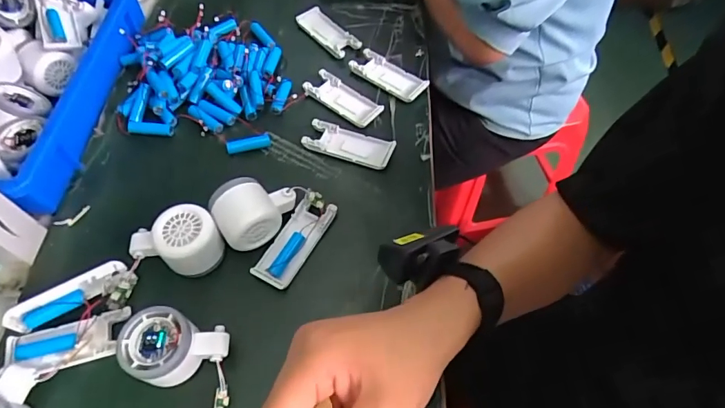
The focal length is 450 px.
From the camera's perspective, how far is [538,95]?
723mm

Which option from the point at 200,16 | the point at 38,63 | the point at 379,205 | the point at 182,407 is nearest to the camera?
the point at 182,407

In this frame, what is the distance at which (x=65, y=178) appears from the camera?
1.608 feet

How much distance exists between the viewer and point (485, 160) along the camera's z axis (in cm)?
81.9

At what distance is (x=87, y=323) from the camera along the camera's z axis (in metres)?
0.425

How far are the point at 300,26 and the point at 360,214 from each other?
12.78 inches

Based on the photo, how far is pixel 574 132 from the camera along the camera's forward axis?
0.968 meters

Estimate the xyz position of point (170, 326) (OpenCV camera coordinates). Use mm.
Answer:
(-162, 103, 382)

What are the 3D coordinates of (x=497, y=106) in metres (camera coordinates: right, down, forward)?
(0.221, -0.159, 0.743)

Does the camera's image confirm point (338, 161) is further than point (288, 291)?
Yes

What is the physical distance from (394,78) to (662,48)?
1.830m

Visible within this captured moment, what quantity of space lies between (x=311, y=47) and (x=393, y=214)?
0.940 feet

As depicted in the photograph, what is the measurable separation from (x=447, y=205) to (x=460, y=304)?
0.842 meters

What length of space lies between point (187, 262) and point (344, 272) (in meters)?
0.151

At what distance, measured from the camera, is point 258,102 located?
1.806 feet

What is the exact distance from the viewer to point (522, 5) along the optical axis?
0.506m

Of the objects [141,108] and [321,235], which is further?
[141,108]

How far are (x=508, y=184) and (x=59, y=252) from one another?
1.221m

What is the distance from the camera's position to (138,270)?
449mm

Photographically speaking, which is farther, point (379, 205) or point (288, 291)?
point (379, 205)

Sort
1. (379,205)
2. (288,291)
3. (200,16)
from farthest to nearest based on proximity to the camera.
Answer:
1. (200,16)
2. (379,205)
3. (288,291)

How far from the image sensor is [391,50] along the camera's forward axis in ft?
2.045

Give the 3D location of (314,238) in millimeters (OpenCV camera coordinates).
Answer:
(-50, 35, 470)
